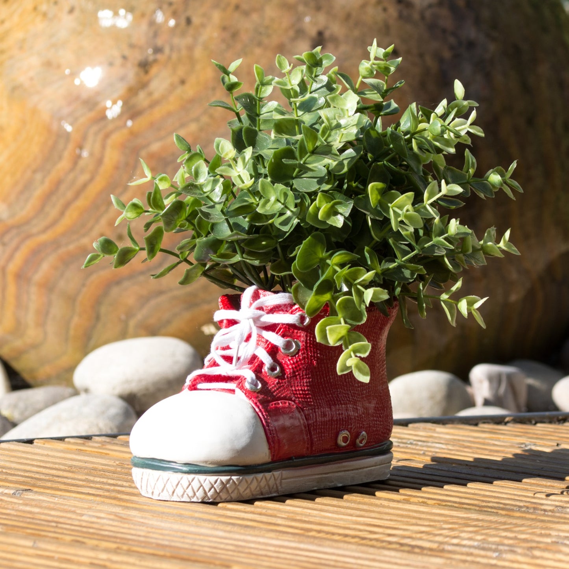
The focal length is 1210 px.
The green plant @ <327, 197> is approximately 24.8 centimetres in width.
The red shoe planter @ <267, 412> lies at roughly 71.3 centimetres from the camera.
